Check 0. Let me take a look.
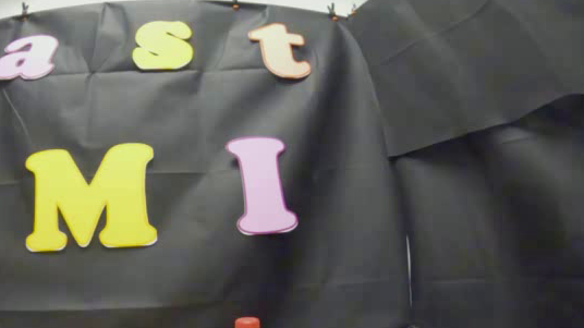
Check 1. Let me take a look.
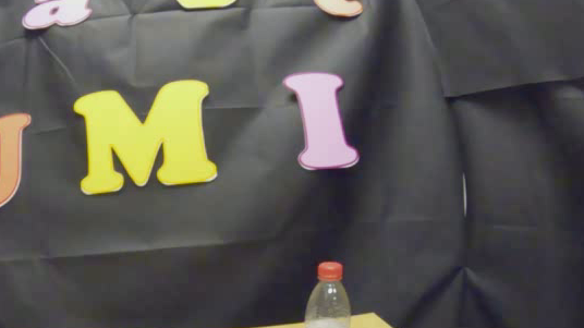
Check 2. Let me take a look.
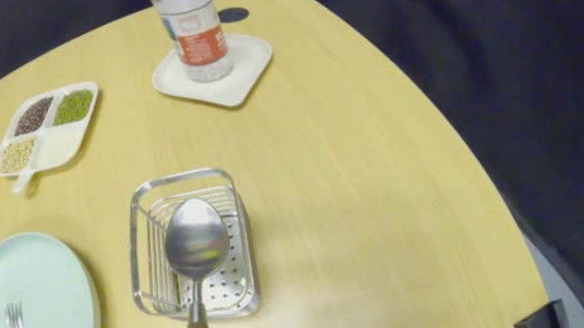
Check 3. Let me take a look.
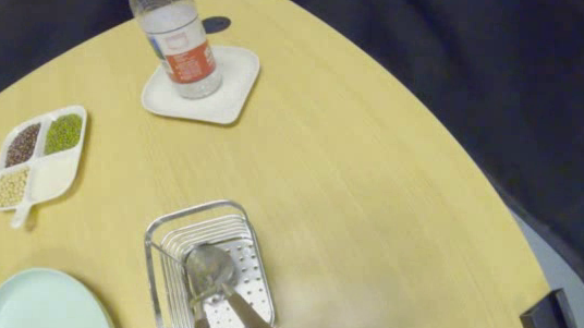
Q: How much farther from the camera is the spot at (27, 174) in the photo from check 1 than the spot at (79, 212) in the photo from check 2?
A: 389 mm.
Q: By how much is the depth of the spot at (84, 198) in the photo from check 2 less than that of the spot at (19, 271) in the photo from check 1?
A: 324 mm.
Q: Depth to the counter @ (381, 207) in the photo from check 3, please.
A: 329 mm.
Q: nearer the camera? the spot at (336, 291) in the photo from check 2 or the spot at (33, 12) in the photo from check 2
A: The spot at (336, 291) in the photo from check 2.
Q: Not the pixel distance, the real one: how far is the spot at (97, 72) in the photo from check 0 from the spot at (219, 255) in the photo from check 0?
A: 724 mm.
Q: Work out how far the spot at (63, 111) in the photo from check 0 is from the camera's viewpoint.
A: 830 mm.
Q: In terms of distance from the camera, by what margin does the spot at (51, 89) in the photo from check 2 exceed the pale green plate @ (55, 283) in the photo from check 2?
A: 206 mm.
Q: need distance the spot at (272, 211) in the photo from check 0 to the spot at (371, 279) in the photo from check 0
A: 363 mm.
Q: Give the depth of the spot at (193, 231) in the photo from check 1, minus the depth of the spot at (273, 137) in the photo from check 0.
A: -205 mm.
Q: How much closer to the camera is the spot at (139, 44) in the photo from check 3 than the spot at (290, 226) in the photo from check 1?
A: 367 mm.
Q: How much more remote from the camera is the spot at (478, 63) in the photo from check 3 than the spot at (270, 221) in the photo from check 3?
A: 392 mm.
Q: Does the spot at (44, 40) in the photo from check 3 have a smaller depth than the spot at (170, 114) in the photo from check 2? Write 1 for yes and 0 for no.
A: 0
